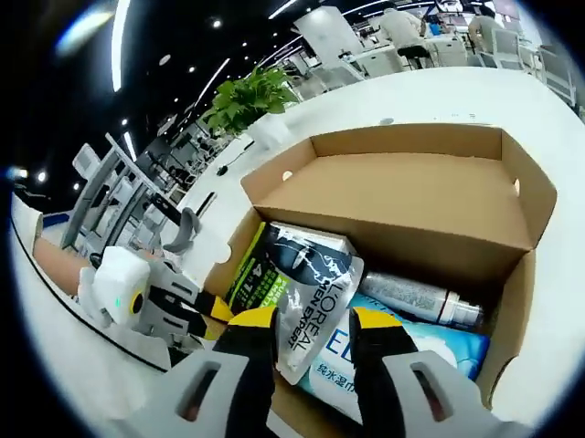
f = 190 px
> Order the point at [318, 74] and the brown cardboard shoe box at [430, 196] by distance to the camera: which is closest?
The brown cardboard shoe box at [430, 196]
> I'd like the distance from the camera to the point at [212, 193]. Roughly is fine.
74 cm
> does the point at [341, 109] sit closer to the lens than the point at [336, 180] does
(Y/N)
N
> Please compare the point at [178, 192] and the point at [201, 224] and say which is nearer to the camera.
The point at [201, 224]
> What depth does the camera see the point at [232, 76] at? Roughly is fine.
403 cm
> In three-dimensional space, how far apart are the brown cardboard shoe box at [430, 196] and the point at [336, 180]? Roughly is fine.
11 cm
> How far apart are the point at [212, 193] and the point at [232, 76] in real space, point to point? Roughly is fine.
558 cm
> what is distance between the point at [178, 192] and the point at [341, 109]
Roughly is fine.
432 cm
